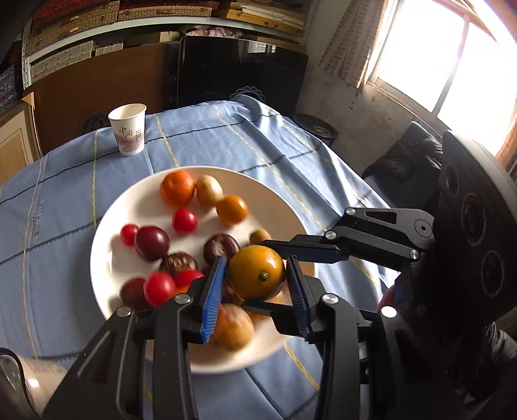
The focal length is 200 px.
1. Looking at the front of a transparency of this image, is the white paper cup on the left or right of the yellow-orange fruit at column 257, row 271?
Left.
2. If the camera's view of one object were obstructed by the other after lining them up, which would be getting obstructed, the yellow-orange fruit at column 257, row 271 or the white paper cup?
The white paper cup.
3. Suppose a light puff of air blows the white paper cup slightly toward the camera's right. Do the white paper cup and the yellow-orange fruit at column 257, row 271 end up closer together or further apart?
Closer together.
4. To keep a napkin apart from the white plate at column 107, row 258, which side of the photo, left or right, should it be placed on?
Right.
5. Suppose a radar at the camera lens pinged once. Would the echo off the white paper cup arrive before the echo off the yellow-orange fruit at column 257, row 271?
No.
